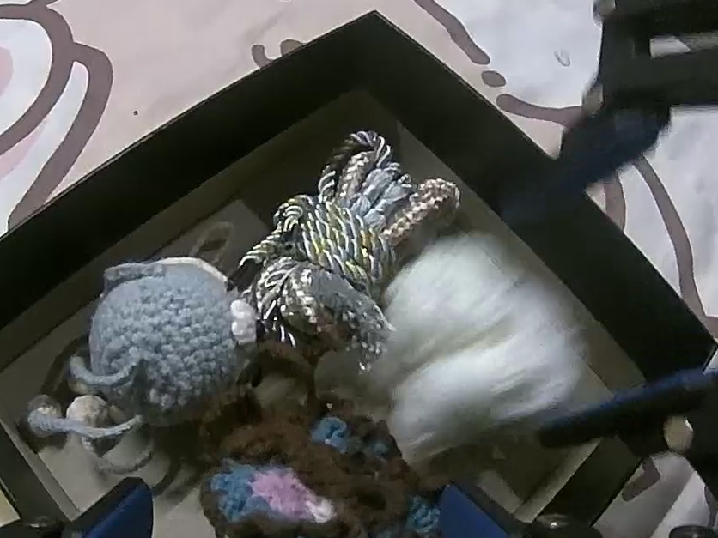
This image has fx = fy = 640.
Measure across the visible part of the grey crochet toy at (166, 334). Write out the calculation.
Actual size ~ 6.5 cm
Opposite edges: (106, 440), (207, 263)
Size in the image = sqrt((207 - 106)**2 + (440 - 263)**2) = 204 px
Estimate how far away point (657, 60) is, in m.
0.126
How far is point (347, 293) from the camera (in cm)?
20.1
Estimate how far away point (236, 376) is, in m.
0.194
